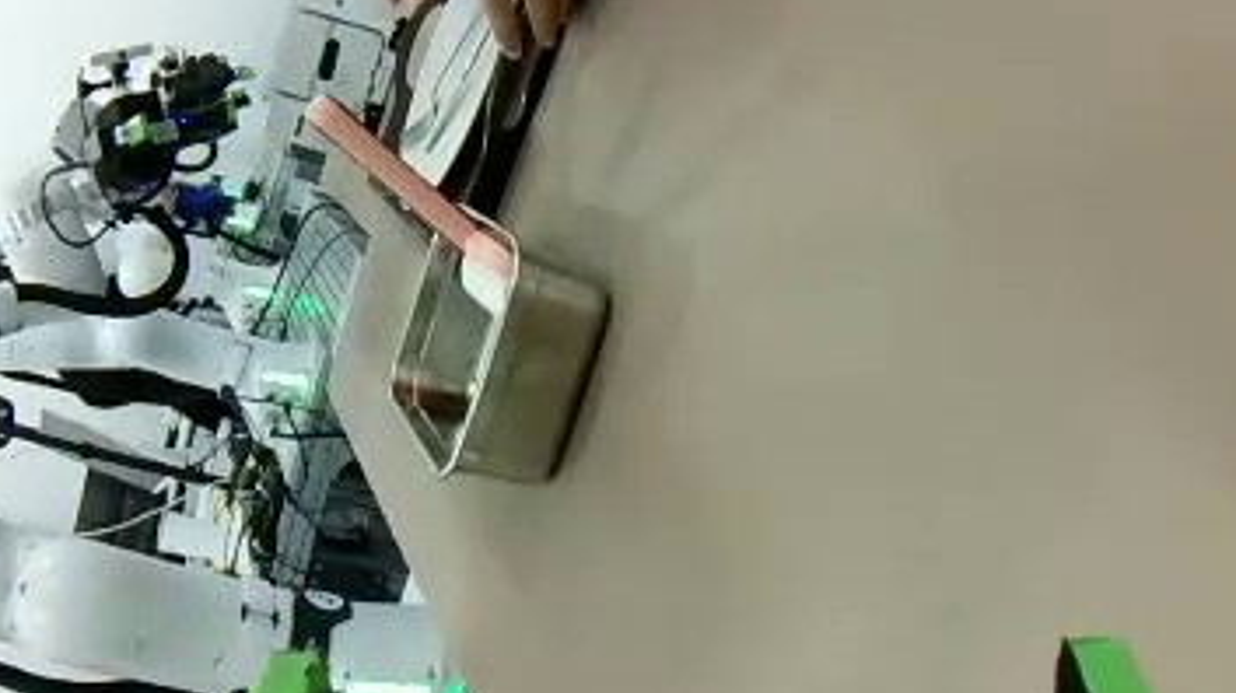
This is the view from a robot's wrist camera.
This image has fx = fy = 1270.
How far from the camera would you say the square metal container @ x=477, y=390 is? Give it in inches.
Maybe 23.5 in.
